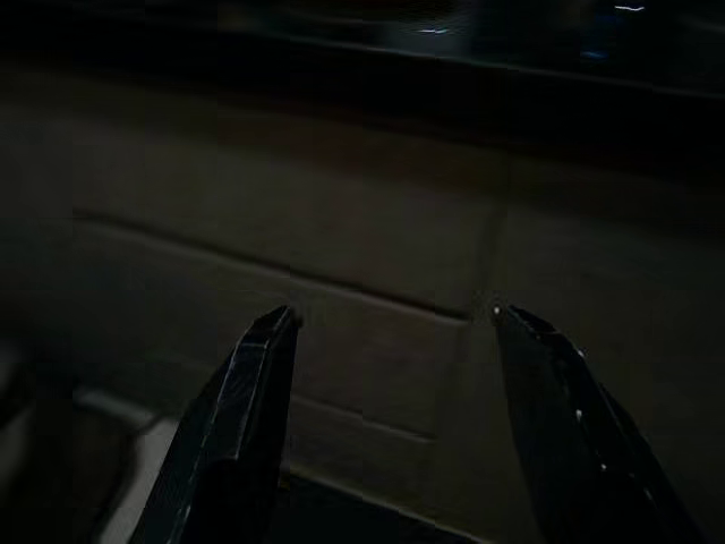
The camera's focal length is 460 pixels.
Q: Please tell me whether the surface at (178, 235) or the surface at (186, 427) is farther from the camera.
A: The surface at (178, 235).
Q: Please tell me whether the surface at (238, 186) or the surface at (425, 349) is farther from the camera.
A: The surface at (425, 349).
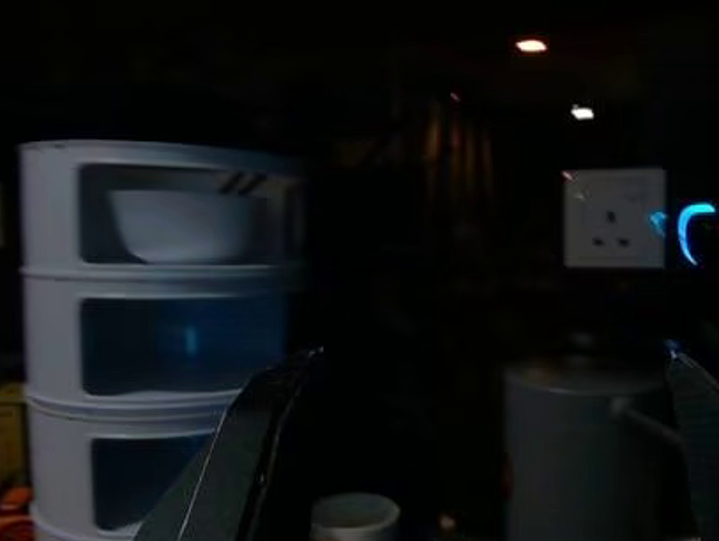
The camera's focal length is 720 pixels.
Q: Please tell me whether the surface at (142, 163) or the surface at (218, 446) is farther from the camera.
A: The surface at (142, 163).
Q: Please tell me whether the surface at (628, 435) or the surface at (610, 188) is farther from the camera.
A: The surface at (610, 188).
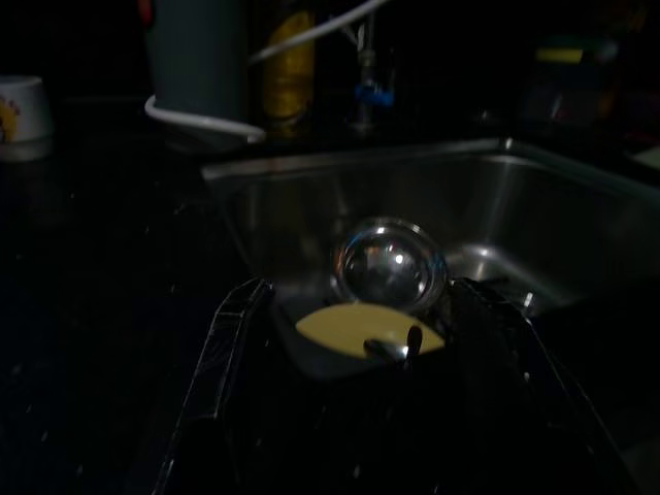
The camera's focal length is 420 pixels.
Q: Please tell me whether the surface at (320, 228) or the surface at (536, 58) is farther from the camera.
A: The surface at (536, 58).
Q: Please tell me whether the surface at (30, 176) or the surface at (640, 270) is farther from the camera.
A: The surface at (640, 270).
